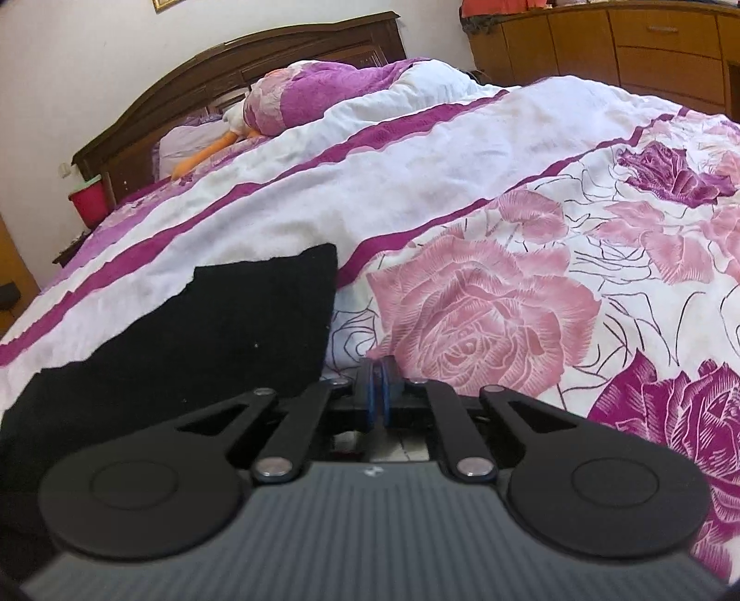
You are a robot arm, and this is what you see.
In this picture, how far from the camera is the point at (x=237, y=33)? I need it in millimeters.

It's roughly 1448 millimeters from the lens.

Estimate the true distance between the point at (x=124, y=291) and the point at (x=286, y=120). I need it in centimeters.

My estimate is 73.6 centimeters.

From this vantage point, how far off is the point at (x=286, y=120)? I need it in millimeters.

It's roughly 859 millimeters from the lens.

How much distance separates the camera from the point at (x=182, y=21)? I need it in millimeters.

1294 millimeters from the camera.

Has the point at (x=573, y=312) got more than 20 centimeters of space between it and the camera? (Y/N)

N

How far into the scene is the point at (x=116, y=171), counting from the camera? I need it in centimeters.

150.0 centimeters.

